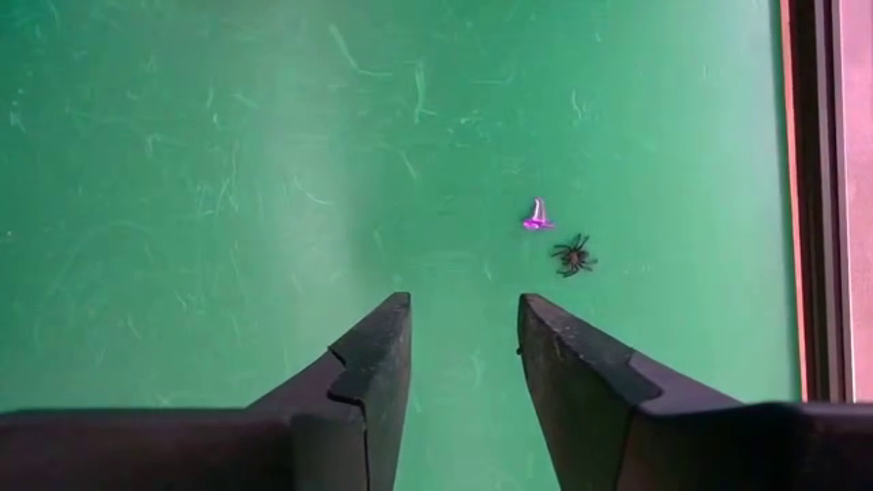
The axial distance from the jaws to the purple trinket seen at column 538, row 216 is 8.4 in.
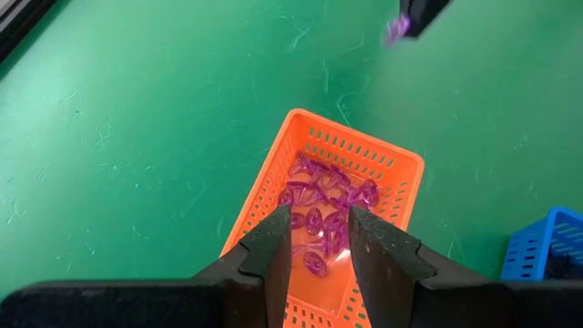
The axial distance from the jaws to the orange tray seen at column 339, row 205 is 5.7 in.
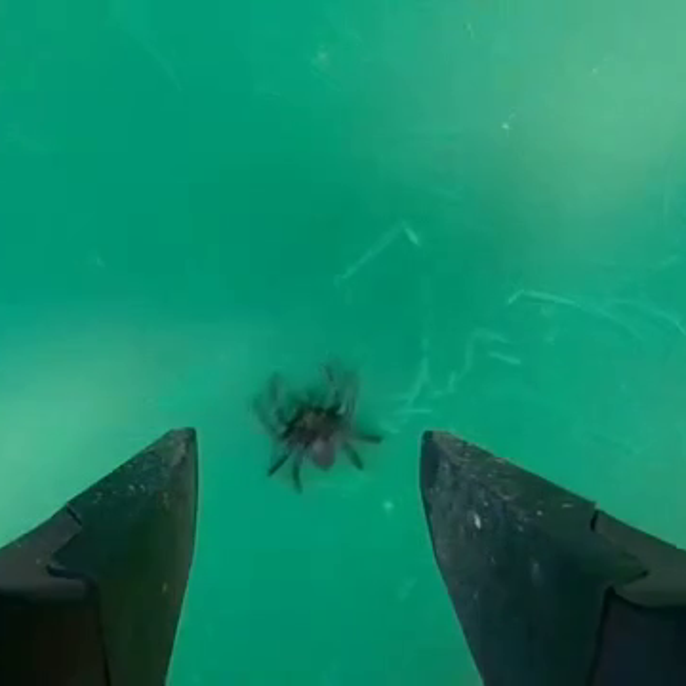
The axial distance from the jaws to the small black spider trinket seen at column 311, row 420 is 1.7 in.
